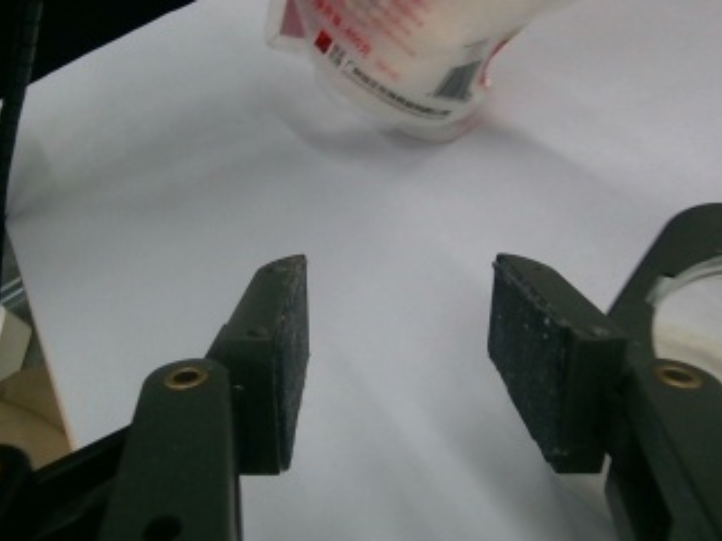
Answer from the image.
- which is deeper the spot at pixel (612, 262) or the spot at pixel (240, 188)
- The spot at pixel (240, 188)
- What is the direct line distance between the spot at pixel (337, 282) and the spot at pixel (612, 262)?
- 0.126 metres
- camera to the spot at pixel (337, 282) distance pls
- 0.241 metres
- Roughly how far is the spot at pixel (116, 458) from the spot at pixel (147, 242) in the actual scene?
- 0.240 metres
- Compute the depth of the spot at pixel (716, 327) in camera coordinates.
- 0.192 metres
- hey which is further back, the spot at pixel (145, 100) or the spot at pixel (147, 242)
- The spot at pixel (145, 100)
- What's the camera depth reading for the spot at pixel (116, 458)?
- 0.066 metres
